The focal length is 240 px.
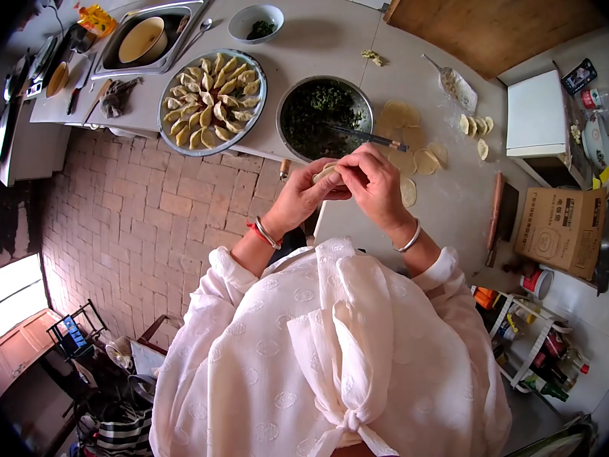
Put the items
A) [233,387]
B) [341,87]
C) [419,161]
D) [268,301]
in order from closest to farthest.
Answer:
[233,387]
[268,301]
[341,87]
[419,161]

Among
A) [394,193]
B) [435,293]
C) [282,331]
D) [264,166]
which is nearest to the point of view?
[282,331]

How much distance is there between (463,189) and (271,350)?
2.228ft

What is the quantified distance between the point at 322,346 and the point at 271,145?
487 mm

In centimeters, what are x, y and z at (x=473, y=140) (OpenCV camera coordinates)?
(51.5, -27.3, 54.5)

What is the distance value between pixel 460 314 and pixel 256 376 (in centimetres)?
29.5

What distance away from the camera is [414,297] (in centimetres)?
24.5

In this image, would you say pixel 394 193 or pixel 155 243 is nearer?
pixel 394 193

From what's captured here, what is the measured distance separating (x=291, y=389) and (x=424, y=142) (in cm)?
63.3

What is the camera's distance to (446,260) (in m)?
0.314

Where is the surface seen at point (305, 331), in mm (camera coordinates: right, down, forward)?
(0, 95, 203)

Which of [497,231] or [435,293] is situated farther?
[497,231]

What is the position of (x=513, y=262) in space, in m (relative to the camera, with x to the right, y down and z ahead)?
(0.771, 0.126, 0.598)

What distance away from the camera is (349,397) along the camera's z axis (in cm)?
13.5

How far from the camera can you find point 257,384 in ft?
0.554

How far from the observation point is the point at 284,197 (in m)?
0.341

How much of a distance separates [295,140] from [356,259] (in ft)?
1.138

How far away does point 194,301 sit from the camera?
13.55 inches

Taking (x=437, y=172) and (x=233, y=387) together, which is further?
(x=437, y=172)

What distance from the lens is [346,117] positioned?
531mm

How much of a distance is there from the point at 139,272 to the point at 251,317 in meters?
1.614

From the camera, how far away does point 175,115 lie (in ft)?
1.672

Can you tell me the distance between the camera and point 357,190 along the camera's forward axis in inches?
12.01
